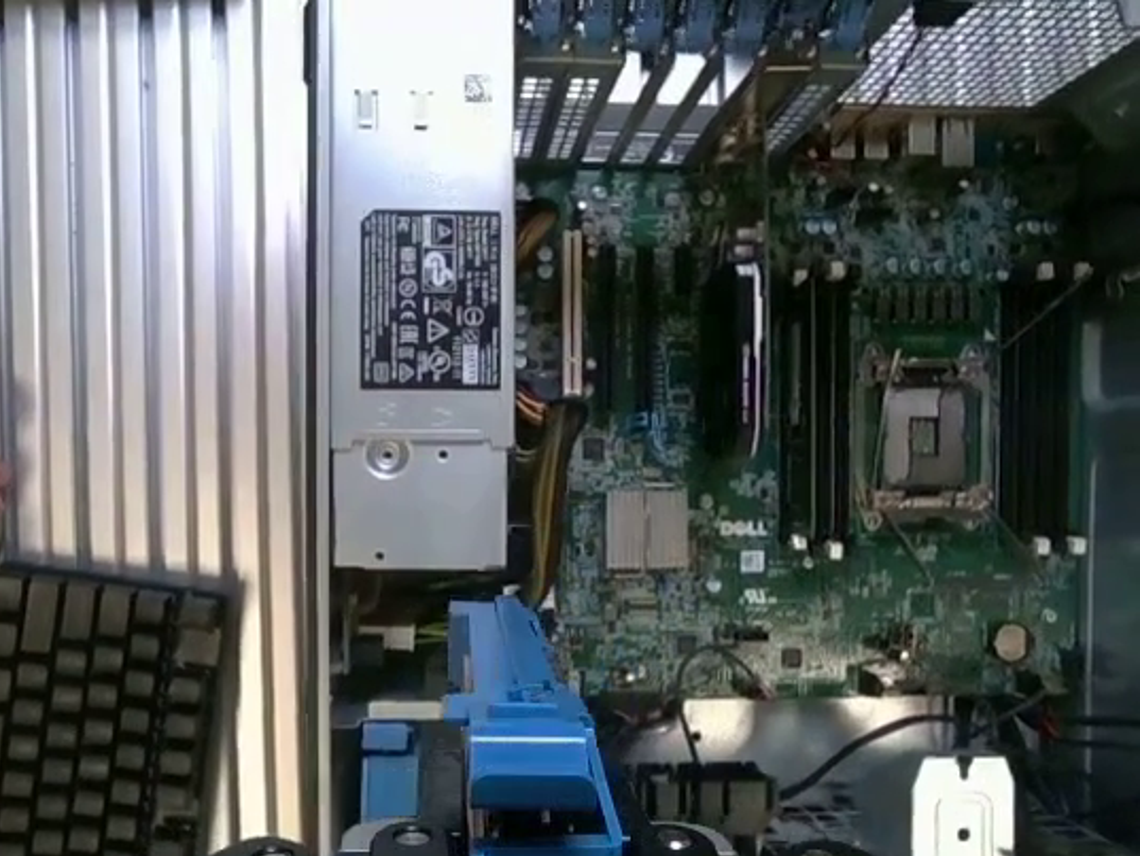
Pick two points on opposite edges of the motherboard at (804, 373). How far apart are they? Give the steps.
Real size ≈ 29.2 cm
Edge pixels: (799, 164), (812, 695)
Size in the image = √((812 - 799)² + (695 - 164)²) = 531 px
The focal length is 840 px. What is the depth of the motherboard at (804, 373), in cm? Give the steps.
Depth = focal length × real size / size in the image = 840 × 29.2 / 531 = 46.2 cm
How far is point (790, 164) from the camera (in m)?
0.451
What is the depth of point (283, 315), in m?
0.469
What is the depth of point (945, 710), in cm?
47.2
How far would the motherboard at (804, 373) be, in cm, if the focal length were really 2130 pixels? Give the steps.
Depth = focal length × real size / size in the image = 2130 × 29.2 / 531 = 117.1 cm
